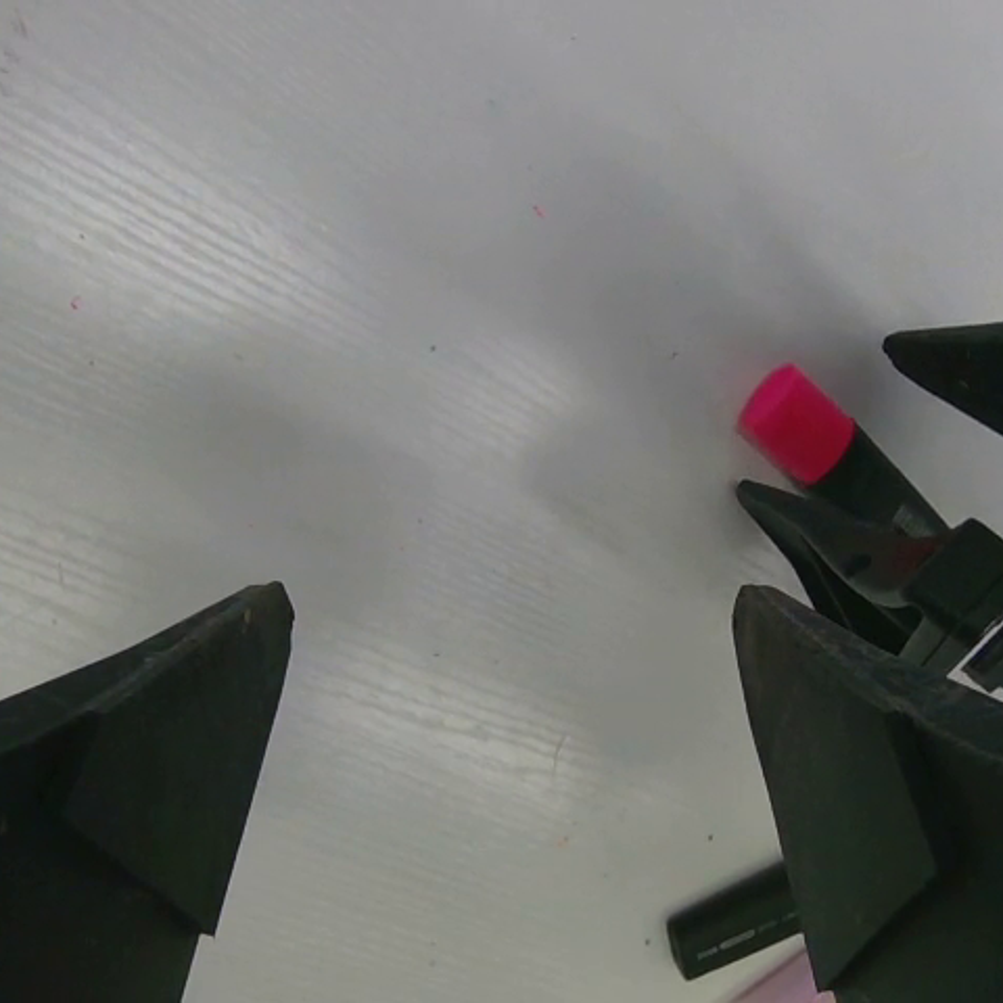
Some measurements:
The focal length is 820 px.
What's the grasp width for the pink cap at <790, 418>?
1.4 in
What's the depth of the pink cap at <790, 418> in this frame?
10.2 in
